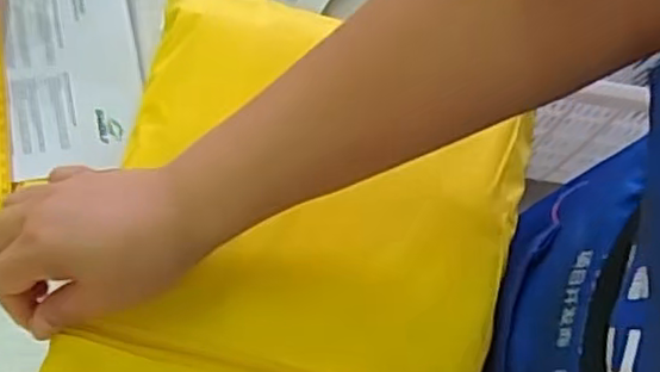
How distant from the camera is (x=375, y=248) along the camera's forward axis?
414 millimetres

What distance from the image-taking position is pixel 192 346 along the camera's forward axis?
0.388 metres

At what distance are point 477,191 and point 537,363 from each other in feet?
0.335

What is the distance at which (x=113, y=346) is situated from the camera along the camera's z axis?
390 millimetres

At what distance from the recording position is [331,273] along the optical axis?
0.402m

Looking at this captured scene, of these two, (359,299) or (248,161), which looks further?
(359,299)

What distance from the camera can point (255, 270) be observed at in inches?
15.80

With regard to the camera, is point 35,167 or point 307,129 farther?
point 35,167

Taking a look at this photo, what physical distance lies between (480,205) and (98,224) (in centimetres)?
21.5

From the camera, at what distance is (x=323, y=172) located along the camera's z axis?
1.151 ft

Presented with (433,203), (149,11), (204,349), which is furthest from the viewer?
(149,11)

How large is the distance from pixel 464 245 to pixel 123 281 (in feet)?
0.621

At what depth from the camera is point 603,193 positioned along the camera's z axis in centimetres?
42.3

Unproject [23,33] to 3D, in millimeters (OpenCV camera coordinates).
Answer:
(-200, -99, 488)

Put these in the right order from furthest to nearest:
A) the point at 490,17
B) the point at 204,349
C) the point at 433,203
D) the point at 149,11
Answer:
the point at 149,11, the point at 433,203, the point at 204,349, the point at 490,17

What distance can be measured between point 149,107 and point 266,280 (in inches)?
5.32

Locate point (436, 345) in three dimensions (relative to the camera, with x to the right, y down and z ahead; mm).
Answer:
(55, 83, 402)

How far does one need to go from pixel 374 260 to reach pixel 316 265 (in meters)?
0.032

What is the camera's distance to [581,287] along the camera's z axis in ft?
1.266

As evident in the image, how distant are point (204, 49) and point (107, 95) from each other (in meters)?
0.078

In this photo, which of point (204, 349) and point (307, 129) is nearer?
point (307, 129)

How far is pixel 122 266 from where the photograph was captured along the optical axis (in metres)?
0.348

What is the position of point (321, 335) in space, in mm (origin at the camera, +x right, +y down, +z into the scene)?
(-5, 77, 390)
